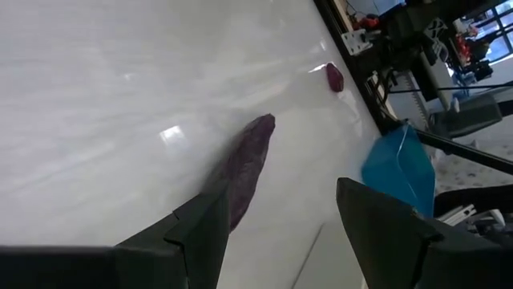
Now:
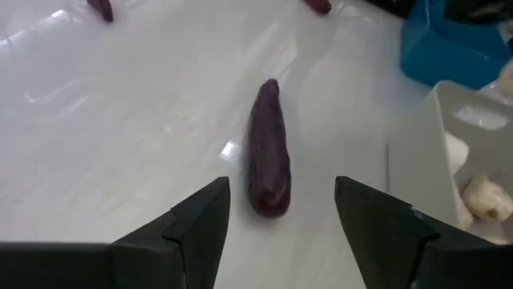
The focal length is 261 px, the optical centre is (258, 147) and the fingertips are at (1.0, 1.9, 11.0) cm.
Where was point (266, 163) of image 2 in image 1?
[235, 187]
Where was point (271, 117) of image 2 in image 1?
[257, 148]
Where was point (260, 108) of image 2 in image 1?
[252, 135]
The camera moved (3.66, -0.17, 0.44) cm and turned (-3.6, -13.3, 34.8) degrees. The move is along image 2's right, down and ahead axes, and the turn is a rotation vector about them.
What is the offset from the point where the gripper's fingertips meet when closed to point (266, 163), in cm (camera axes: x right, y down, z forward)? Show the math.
Match in image 1: (235, 187)
Lens distortion: small
With the camera's turn undone = (235, 187) rotated by (3.6, 13.3, -34.8) degrees = (315, 160)
Parallax in x = 315 − 266 = 49 px
Pixels from centre = 315 − 258 = 57 px
Depth = (focal length × move right − pixels from centre × move ahead) ÷ parallax = (261 × 3.66 − 57 × 0.44) ÷ 49 = (955.26 − 25.08) ÷ 49 = 930.18 ÷ 49 = 19.0 cm
Right of the camera = (x − centre x) × depth ÷ focal length = (266 − 258) × 19.0 ÷ 261 = 0.6 cm
Down from the camera = (y − centre y) × depth ÷ focal length = (163 − 147) × 19.0 ÷ 261 = 1.2 cm
Offset = (right, down, depth) − fingertips = (0.6, 1.2, 19.0) − (1.0, 1.9, 11.0) = (-0.4, -0.7, 8.0) cm
Is that point where the fingertips would close? no
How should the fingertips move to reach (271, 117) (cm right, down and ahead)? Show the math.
Match in image 1: (257, 148)
Lens distortion: small
With the camera's turn undone = (257, 148) rotated by (3.6, 13.3, -34.8) degrees = (311, 114)
Parallax in x = 311 − 271 = 40 px
Pixels from centre = 311 − 258 = 53 px
Depth = (focal length × move right − pixels from centre × move ahead) ÷ parallax = (261 × 3.66 − 53 × 0.44) ÷ 40 = (955.26 − 23.32) ÷ 40 = 931.94 ÷ 40 = 23.3 cm
Right of the camera = (x − centre x) × depth ÷ focal length = (271 − 258) × 23.3 ÷ 261 = 1.2 cm
Down from the camera = (y − centre y) × depth ÷ focal length = (117 − 147) × 23.3 ÷ 261 = -2.7 cm
Offset = (right, down, depth) − fingertips = (1.2, -2.7, 23.3) − (1.0, 1.9, 11.0) = (0.2, -4.6, 12.3) cm
Is that point where the fingertips would close? no
